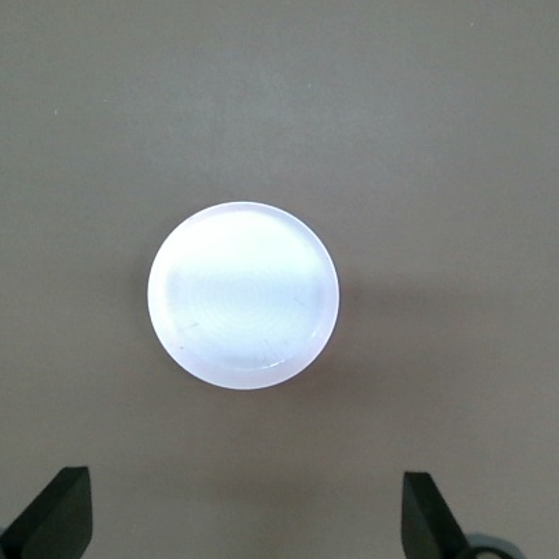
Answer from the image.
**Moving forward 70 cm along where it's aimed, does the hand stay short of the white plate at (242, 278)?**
No

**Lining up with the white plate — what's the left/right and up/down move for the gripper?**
Left 2.9 cm and up 3.0 cm

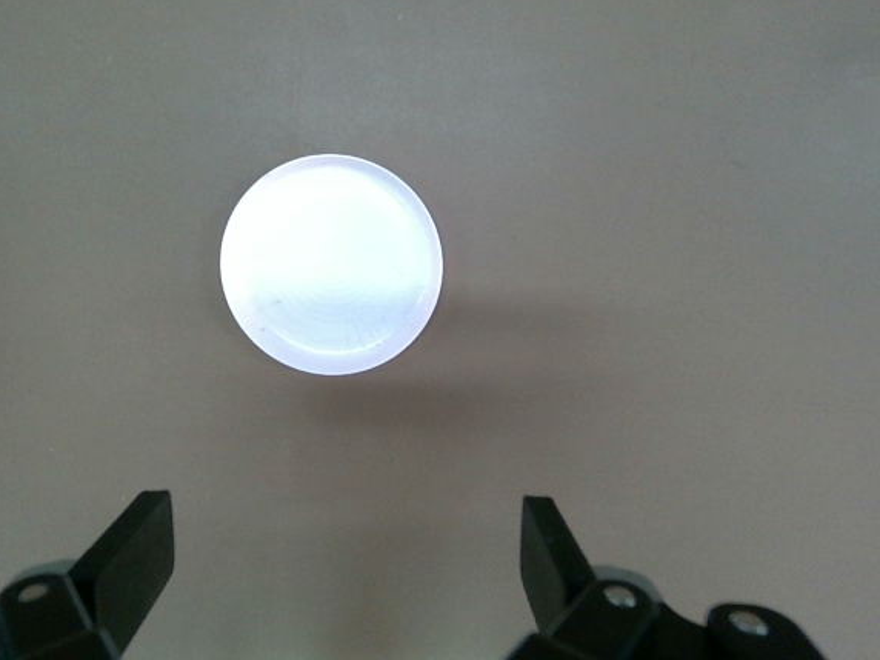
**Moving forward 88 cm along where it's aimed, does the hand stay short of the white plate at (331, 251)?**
No

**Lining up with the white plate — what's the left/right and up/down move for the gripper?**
Left 3.7 cm and up 5.5 cm

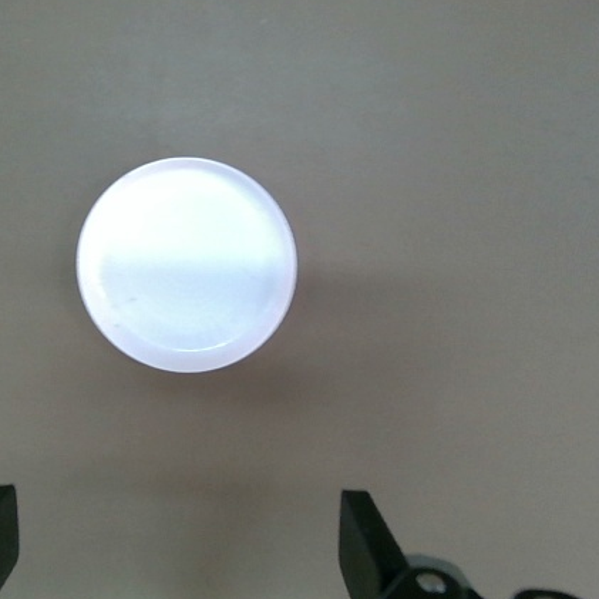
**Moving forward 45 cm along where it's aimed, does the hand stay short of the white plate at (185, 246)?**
No

